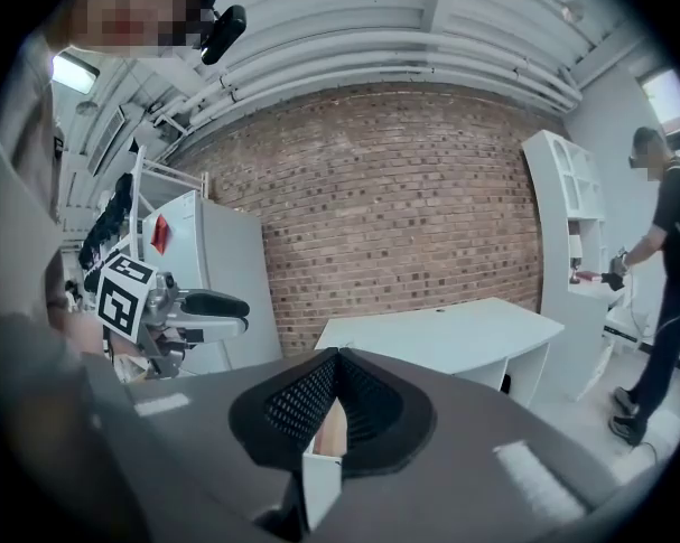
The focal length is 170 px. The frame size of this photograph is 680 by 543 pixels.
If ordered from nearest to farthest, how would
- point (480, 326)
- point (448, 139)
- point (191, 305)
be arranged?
point (191, 305) → point (480, 326) → point (448, 139)

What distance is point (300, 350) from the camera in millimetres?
1207

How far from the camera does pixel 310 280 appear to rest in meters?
1.129

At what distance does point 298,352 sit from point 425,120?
76.96 inches

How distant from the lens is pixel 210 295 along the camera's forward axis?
0.702ft

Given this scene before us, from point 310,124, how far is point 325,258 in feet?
3.268

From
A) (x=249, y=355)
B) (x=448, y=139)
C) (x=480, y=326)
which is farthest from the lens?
(x=448, y=139)

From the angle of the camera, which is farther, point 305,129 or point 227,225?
point 305,129

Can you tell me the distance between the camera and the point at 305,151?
102.9 cm

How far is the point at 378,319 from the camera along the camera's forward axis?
3.352 feet

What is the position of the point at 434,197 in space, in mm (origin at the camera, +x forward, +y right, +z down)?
(957, 606, -475)

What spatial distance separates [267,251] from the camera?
1.149m

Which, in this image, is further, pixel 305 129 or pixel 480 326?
pixel 305 129

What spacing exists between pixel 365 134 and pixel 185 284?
1.347 meters

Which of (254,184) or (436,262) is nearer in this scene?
(436,262)

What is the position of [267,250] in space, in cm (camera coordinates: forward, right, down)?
(114.8, -51.6, -14.9)

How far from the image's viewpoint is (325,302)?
113.4 cm

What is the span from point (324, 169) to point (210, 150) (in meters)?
1.173

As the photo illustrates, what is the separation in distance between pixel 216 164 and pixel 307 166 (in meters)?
0.875

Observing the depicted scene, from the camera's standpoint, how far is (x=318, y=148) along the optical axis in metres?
1.015

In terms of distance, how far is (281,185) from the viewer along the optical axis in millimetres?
1079

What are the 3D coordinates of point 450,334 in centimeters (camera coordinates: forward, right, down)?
(69.6, 52.2, 30.0)

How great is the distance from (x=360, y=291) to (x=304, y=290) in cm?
37.8
